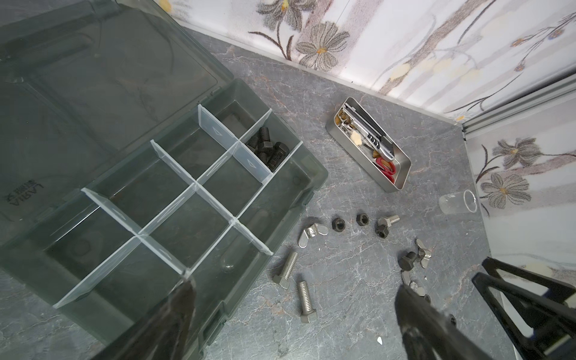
The grey organizer box at x=142, y=200 vs the black screw at x=406, y=261, closer to tool tip?
The grey organizer box
